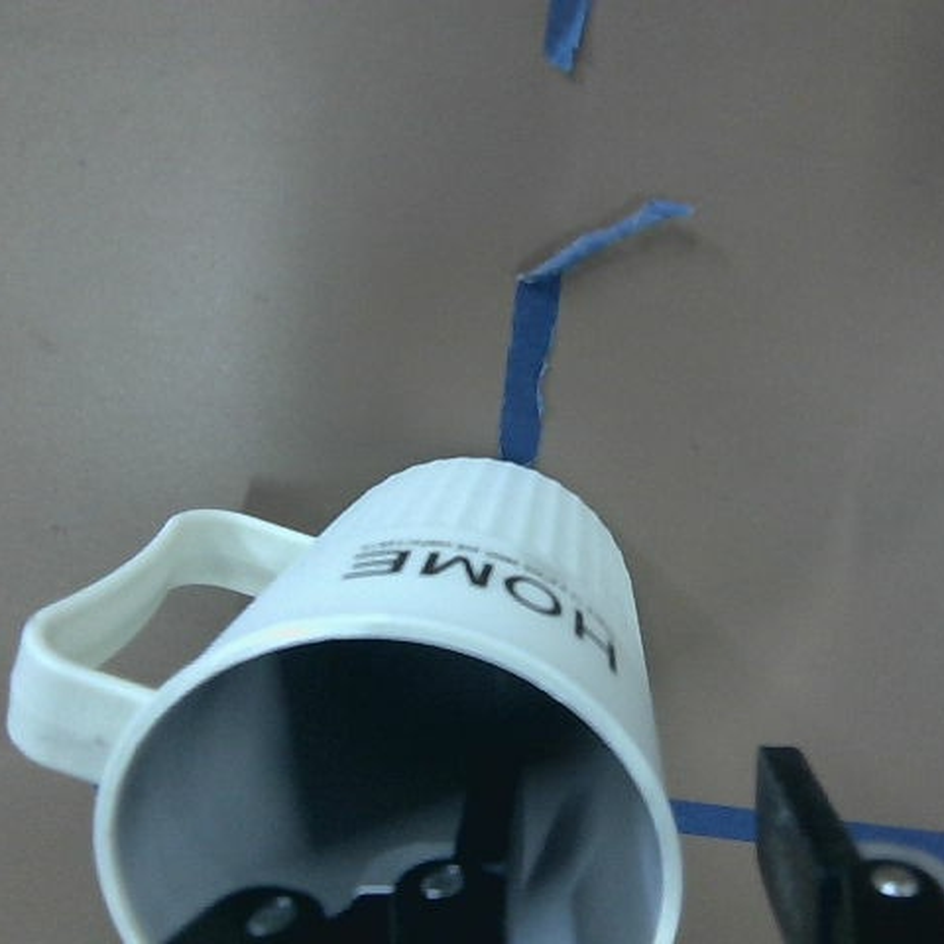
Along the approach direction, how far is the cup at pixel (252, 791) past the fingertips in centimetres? 0.7 cm
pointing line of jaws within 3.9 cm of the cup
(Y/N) N
